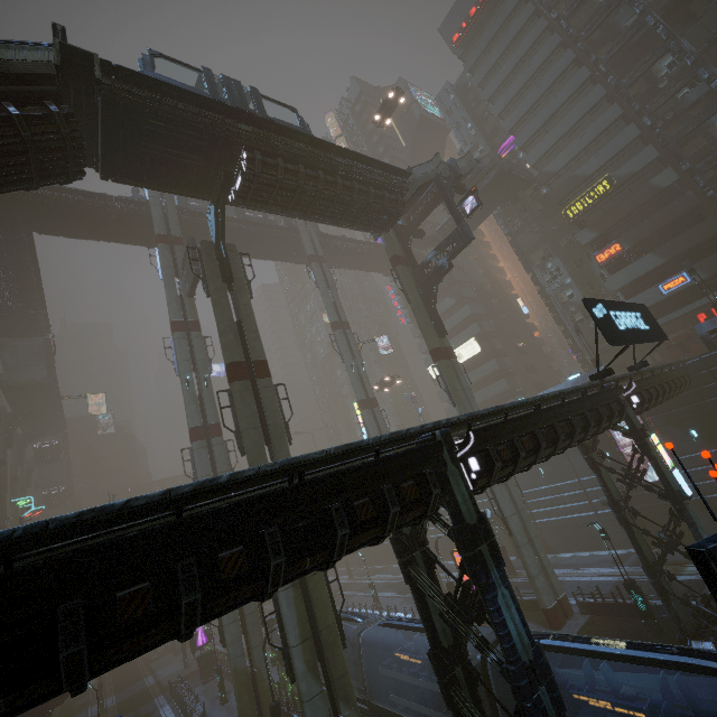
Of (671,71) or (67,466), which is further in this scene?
(67,466)

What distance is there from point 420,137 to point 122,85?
205 feet

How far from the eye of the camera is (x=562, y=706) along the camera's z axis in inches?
316

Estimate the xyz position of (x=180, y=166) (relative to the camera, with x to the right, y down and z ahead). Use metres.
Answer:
(-9.22, -9.97, 18.61)

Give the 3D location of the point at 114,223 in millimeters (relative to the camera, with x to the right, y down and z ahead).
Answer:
(-23109, -12803, 34000)

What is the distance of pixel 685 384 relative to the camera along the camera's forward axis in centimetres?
2416

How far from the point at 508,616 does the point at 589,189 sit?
143 feet

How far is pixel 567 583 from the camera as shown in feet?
89.1

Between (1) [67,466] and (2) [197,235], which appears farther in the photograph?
(1) [67,466]

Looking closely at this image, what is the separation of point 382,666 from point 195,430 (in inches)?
719

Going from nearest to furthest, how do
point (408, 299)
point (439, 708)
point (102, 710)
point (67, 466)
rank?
point (439, 708) → point (408, 299) → point (102, 710) → point (67, 466)

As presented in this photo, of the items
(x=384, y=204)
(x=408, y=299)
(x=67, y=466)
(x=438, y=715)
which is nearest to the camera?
(x=438, y=715)

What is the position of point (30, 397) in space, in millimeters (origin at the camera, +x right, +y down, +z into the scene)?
(-46960, 5539, 51375)

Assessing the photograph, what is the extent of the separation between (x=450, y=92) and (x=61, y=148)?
182 feet

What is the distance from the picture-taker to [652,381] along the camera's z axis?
65.7ft

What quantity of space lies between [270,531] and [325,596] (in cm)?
1210

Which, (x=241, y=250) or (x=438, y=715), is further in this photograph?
(x=241, y=250)

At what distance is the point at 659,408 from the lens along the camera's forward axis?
27016mm

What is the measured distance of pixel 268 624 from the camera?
91.8 ft

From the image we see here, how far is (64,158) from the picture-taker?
14.8 m

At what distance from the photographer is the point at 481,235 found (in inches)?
2675

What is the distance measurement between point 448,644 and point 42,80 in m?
24.2

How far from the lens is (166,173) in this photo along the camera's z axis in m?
18.7
